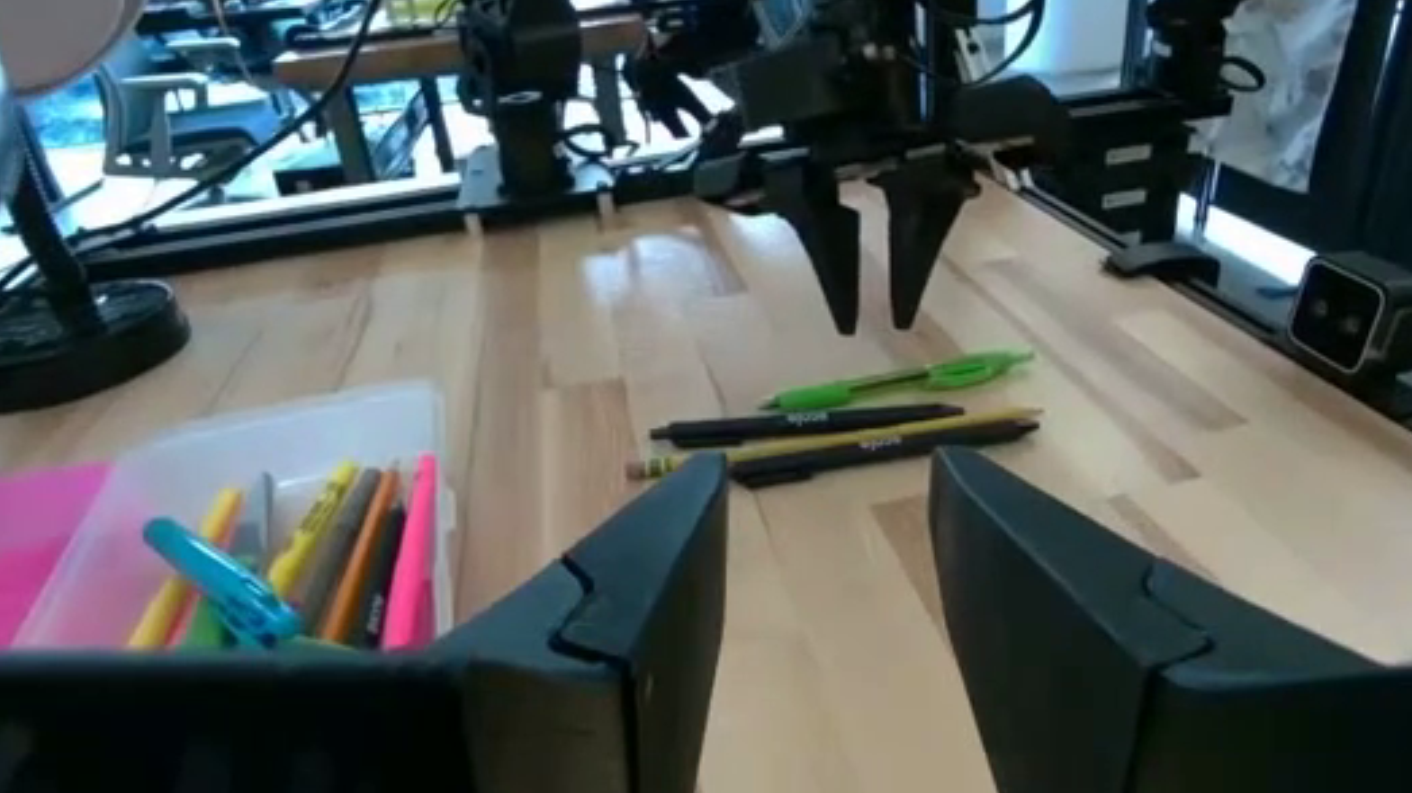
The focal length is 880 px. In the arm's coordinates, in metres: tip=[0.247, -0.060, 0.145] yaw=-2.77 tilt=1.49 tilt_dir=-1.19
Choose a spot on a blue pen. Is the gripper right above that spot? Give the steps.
Blue pen: at (257, 616)
Where the gripper would land: below the image
Error right in the image ≈ -0.175 m
Error up in the image ≈ 0.120 m
Image right, in the arm's axes = (cos(yaw), sin(yaw)) = (cos(-2.77), sin(-2.77)) = (-0.932, -0.363)
Image up, in the arm's axes = (-sin(yaw), cos(yaw)) = (0.363, -0.932)
Move = error right × image right + error up × image up = -0.175 × (-0.932, -0.363) + 0.120 × (0.363, -0.932) = (0.207, -0.048) m
Target = tip + move = (0.247, -0.060) + (0.207, -0.048) = (0.454, -0.108) m
Distance to move = √(0.207² + (-0.048)²) = 0.212 m
Lined up (within 0.02 m)? 0.212 ≥ 0.02, so no
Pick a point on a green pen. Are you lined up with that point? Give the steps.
Green pen: at (978, 368)
Where the gripper would land: below the image
Error right in the image ≈ 0.091 m
Error up in the image ≈ 0.305 m
Image right, in the arm's axes = (cos(yaw), sin(yaw)) = (cos(-2.77), sin(-2.77)) = (-0.932, -0.363)
Image up, in the arm's axes = (-sin(yaw), cos(yaw)) = (0.363, -0.932)
Move = error right × image right + error up × image up = 0.091 × (-0.932, -0.363) + 0.305 × (0.363, -0.932) = (0.026, -0.317) m
Target = tip + move = (0.247, -0.060) + (0.026, -0.317) = (0.273, -0.377) m
Distance to move = √(0.026² + (-0.317)²) = 0.318 m
Lined up (within 0.02 m)? 0.318 ≥ 0.02, so no
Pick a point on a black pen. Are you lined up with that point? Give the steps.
Black pen: at (811, 422)
Where the gripper would land: below the image
Error right in the image ≈ 0.005 m
Error up in the image ≈ 0.265 m
Image right, in the arm's axes = (cos(yaw), sin(yaw)) = (cos(-2.77), sin(-2.77)) = (-0.932, -0.363)
Image up, in the arm's axes = (-sin(yaw), cos(yaw)) = (0.363, -0.932)
Move = error right × image right + error up × image up = 0.005 × (-0.932, -0.363) + 0.265 × (0.363, -0.932) = (0.092, -0.249) m
Target = tip + move = (0.247, -0.060) + (0.092, -0.249) = (0.339, -0.309) m
Distance to move = √(0.092² + (-0.249)²) = 0.265 m
Lined up (within 0.02 m)? 0.265 ≥ 0.02, so no
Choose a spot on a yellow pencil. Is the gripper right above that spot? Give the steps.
Yellow pencil: at (163, 616)
Where the gripper would land: below the image
Error right in the image ≈ -0.237 m
Error up in the image ≈ 0.152 m
Image right, in the arm's axes = (cos(yaw), sin(yaw)) = (cos(-2.77), sin(-2.77)) = (-0.932, -0.363)
Image up, in the arm's axes = (-sin(yaw), cos(yaw)) = (0.363, -0.932)
Move = error right × image right + error up × image up = -0.237 × (-0.932, -0.363) + 0.152 × (0.363, -0.932) = (0.276, -0.056) m
Target = tip + move = (0.247, -0.060) + (0.276, -0.056) = (0.523, -0.116) m
Distance to move = √(0.276² + (-0.056)²) = 0.282 m
Lined up (within 0.02 m)? 0.282 ≥ 0.02, so no
